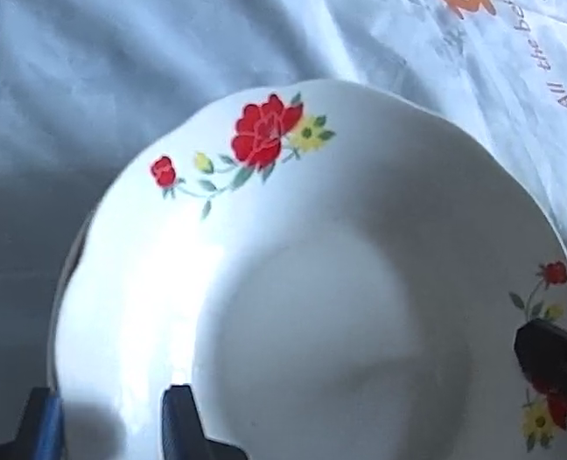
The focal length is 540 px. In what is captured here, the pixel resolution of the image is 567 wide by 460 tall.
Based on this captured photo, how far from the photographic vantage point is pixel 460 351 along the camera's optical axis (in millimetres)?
184

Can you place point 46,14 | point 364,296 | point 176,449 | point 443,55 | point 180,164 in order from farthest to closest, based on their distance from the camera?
point 443,55 → point 46,14 → point 364,296 → point 180,164 → point 176,449

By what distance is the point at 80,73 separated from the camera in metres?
0.209

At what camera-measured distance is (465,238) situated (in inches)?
7.52

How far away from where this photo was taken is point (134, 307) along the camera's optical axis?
141 millimetres

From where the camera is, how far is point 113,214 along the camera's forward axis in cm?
13.8

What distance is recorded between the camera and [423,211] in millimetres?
192

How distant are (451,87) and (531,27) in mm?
136

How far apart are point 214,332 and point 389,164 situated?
0.086m

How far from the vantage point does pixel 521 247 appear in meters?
0.185

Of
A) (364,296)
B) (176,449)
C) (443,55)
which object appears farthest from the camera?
(443,55)

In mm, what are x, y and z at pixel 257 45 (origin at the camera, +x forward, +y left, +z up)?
(244, 8, 87)

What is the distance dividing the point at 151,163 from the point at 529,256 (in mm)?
137

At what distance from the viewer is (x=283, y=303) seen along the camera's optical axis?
0.565 ft

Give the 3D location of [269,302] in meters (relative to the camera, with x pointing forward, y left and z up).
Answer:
(0.171, 0.004, -0.023)

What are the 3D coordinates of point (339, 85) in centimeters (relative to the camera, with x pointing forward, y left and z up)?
(18.1, -2.1, 4.9)

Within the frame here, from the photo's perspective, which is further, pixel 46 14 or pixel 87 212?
pixel 46 14

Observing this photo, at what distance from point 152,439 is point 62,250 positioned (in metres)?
0.078

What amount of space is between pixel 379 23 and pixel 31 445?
27.0 cm

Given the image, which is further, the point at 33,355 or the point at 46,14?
the point at 46,14

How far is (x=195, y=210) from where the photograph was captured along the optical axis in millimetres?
160

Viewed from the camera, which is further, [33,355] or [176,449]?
[33,355]

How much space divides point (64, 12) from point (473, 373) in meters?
0.231
